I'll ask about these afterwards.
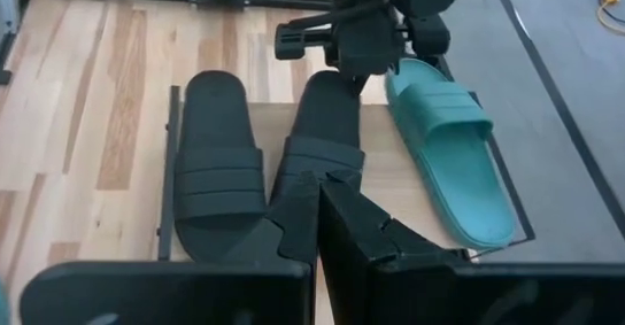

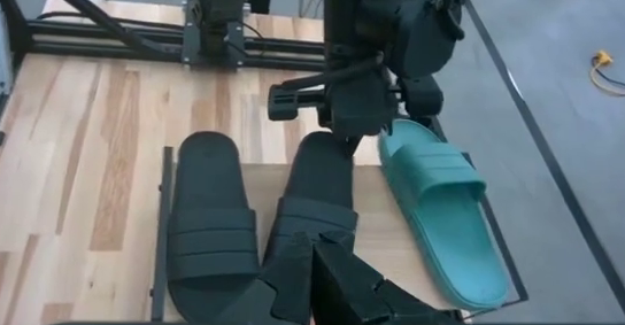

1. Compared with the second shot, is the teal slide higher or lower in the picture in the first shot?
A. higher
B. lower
A
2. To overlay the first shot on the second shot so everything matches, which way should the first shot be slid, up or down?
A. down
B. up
A
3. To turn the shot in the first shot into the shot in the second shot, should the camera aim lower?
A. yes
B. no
B
